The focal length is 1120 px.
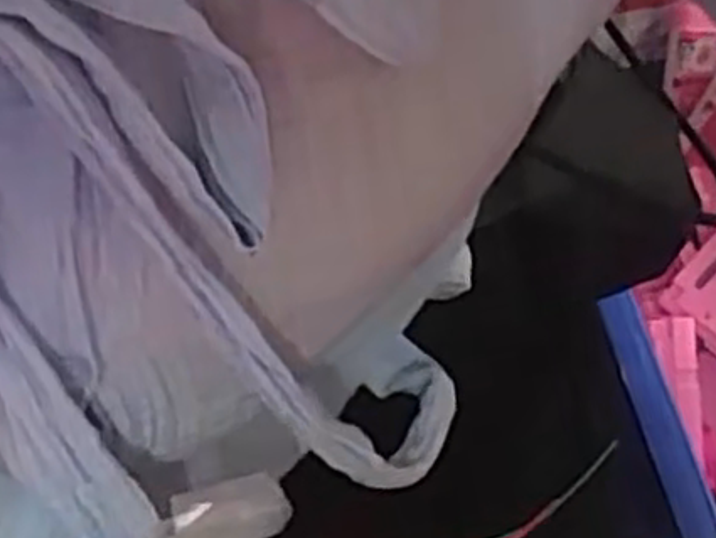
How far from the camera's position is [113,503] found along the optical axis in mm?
291

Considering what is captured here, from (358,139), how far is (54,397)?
8.9 centimetres

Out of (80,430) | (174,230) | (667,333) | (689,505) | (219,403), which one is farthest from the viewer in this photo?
(667,333)

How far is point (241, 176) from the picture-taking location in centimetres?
24.6

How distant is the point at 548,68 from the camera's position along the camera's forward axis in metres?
0.295

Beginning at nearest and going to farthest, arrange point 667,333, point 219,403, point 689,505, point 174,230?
point 174,230 < point 219,403 < point 689,505 < point 667,333

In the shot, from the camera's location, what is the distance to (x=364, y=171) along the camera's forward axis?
266 millimetres

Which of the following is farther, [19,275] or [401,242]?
[401,242]

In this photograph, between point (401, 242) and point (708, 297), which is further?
point (708, 297)

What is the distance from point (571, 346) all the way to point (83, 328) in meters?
0.250

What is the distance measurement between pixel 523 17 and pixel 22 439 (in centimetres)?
15.6

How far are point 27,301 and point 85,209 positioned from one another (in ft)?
0.081

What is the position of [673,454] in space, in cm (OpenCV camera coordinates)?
(16.7, 9.8, 58.3)

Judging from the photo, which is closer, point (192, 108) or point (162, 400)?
point (192, 108)

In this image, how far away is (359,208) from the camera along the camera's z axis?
0.273 metres

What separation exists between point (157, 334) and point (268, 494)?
4.9 centimetres

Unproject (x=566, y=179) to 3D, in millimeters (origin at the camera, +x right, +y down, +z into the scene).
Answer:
(83, -35, 439)

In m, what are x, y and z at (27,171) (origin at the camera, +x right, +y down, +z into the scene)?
(-0.066, -0.020, 0.235)

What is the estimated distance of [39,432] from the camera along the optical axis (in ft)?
0.874

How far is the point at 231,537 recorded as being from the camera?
0.284 meters

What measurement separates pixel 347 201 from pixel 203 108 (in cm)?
4.6

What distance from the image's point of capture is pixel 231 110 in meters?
0.240

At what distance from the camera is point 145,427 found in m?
0.300
